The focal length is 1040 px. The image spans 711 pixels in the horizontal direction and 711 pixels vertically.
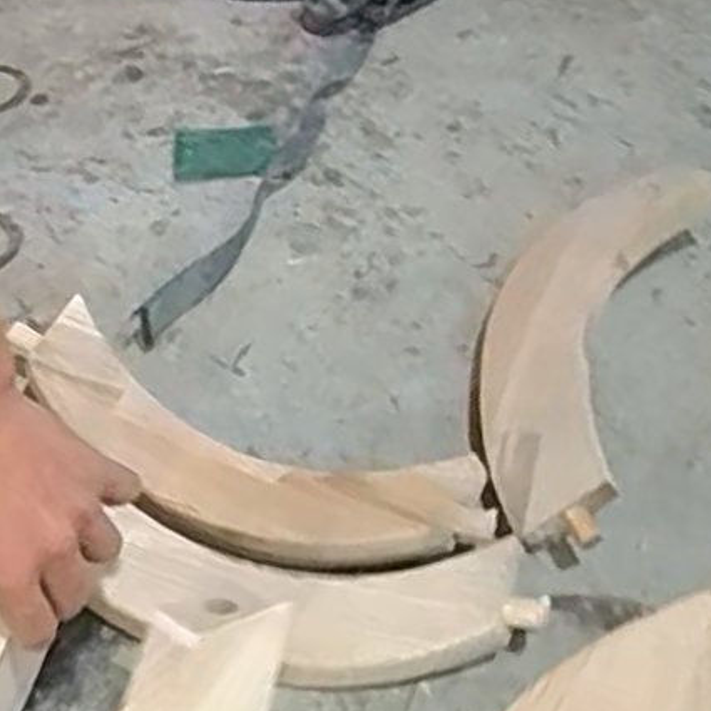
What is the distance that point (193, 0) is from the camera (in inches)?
39.52

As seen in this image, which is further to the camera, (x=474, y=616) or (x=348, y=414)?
(x=348, y=414)

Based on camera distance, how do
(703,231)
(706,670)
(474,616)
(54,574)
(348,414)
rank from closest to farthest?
1. (54,574)
2. (706,670)
3. (474,616)
4. (348,414)
5. (703,231)

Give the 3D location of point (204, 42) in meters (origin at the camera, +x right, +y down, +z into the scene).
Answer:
(-0.140, -0.292, 0.966)

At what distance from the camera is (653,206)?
2.572 ft

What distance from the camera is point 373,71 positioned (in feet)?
3.05

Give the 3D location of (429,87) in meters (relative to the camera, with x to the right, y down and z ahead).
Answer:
(0.065, -0.236, 0.920)

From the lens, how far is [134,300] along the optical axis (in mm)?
754

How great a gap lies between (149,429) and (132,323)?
11.2cm

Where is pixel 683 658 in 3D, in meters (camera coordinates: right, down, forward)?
(0.160, 0.147, 0.514)

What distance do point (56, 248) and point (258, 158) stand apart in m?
0.18

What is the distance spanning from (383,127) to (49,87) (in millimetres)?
299

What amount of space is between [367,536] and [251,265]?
262 millimetres

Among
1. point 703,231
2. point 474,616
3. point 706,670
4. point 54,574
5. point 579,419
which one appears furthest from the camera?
point 703,231

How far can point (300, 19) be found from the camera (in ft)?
3.24

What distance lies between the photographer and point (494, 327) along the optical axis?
718mm

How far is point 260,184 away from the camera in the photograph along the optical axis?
32.62 inches

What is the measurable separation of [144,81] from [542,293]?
0.43 metres

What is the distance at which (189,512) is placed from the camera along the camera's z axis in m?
0.61

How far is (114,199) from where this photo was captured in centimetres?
82.6

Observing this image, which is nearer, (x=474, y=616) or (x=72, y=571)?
(x=72, y=571)

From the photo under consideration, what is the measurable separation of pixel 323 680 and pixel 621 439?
0.26 metres

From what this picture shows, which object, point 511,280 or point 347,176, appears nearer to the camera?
point 511,280
